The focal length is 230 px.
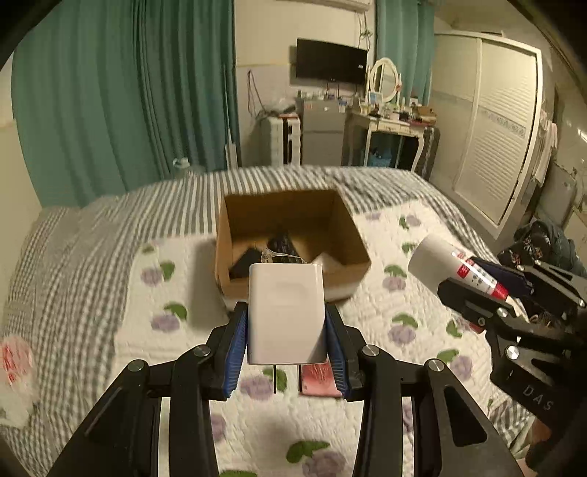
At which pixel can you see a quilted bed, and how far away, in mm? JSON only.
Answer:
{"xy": [378, 323], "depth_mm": 348}

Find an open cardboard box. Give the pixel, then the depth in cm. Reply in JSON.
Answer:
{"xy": [349, 235], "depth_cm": 38.0}

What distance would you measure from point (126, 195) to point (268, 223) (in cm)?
52.1

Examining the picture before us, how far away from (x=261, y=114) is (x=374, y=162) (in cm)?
121.1

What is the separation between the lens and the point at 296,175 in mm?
635

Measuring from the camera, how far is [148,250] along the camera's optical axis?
1.338 feet

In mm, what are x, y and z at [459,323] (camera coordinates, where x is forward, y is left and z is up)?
(295, -308, -128)

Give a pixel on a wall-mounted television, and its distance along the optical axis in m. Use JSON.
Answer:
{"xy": [330, 66], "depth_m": 1.613}

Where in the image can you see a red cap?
(500, 291)

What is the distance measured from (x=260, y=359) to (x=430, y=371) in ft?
0.242

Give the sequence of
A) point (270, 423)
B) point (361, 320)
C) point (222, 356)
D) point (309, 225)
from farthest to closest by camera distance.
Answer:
point (309, 225)
point (361, 320)
point (270, 423)
point (222, 356)

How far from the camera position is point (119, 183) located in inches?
48.67

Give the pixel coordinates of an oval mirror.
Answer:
[383, 83]

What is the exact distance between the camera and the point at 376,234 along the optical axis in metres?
0.492

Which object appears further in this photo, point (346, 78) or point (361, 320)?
point (346, 78)

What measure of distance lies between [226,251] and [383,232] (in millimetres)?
356

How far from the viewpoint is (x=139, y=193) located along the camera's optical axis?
58.2cm

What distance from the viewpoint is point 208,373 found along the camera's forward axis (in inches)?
2.79

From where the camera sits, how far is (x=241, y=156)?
86.92 inches

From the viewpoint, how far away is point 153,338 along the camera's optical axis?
0.286 m

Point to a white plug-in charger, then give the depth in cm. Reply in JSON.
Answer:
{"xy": [286, 312], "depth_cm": 10.6}

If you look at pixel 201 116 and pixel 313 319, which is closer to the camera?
pixel 313 319

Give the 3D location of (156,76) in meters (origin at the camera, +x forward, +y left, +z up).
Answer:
(1.401, 1.217, 1.659)
